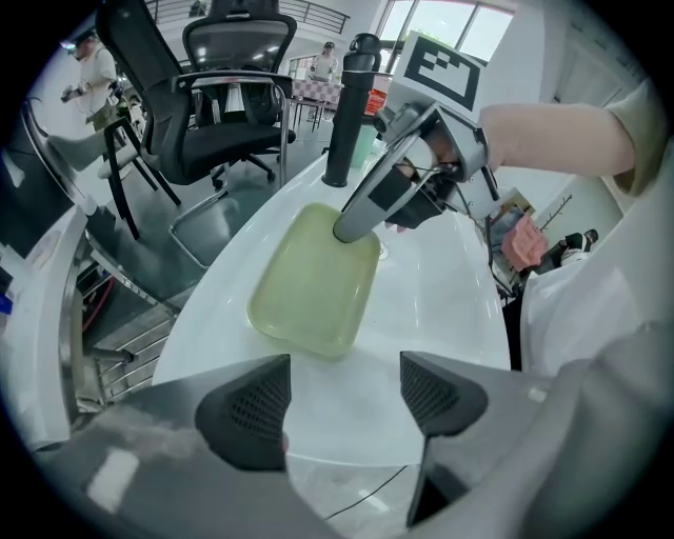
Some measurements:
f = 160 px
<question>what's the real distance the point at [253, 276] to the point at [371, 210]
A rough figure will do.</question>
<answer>12 cm</answer>
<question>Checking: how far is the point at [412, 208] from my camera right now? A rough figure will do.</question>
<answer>16 cm</answer>
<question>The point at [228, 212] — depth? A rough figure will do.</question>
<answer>75 cm</answer>
